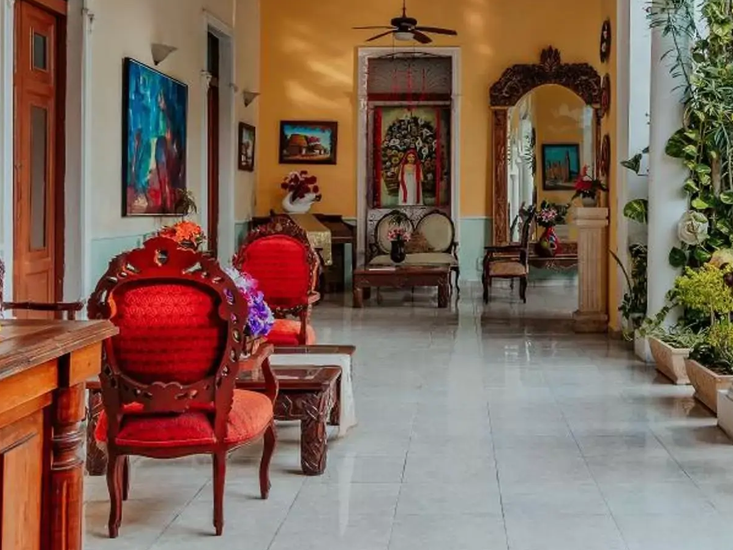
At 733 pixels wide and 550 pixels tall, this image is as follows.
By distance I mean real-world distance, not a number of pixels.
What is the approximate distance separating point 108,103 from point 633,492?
16.9 feet

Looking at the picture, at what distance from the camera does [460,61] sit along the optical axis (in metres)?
12.4

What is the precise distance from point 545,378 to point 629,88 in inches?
103

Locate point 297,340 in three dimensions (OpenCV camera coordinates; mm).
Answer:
(-396, 382, 6148)

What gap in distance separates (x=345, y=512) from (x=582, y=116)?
369 inches

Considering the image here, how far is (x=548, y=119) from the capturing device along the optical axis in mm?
12584

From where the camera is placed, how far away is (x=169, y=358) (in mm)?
3818

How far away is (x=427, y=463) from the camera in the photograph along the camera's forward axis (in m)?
4.77

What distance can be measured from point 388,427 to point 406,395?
2.78 ft

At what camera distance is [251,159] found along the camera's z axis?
12489 mm

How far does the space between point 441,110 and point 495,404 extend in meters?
7.14

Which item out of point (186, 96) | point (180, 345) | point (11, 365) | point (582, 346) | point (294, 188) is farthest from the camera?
point (294, 188)

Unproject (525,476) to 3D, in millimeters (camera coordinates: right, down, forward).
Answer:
(722, 900, 4530)

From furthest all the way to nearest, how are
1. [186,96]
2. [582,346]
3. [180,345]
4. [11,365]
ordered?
1. [186,96]
2. [582,346]
3. [180,345]
4. [11,365]

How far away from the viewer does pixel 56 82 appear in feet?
23.8

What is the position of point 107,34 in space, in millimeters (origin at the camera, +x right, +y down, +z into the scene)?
(-1906, -1802, 7668)

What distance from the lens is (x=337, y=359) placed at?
5.40 metres

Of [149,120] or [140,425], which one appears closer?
[140,425]

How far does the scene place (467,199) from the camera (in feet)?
41.4

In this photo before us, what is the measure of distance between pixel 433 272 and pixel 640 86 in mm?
3530

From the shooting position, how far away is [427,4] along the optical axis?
12.5 m

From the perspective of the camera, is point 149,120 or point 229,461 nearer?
point 229,461

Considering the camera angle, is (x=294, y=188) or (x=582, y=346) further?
(x=294, y=188)
